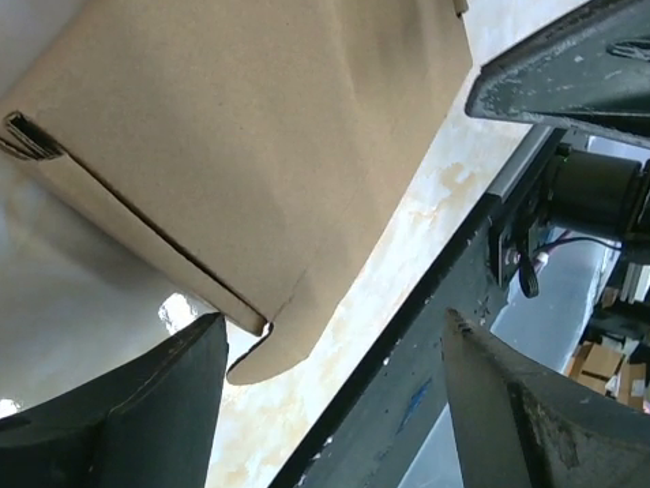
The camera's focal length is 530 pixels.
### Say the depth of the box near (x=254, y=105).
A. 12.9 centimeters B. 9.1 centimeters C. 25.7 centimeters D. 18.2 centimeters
A

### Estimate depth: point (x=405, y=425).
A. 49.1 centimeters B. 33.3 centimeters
B

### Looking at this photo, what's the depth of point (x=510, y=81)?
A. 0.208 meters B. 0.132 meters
B

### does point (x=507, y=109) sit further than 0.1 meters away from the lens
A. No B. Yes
B

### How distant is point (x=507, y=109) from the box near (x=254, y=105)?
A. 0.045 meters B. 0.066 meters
B

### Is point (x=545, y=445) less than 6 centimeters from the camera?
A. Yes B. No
B

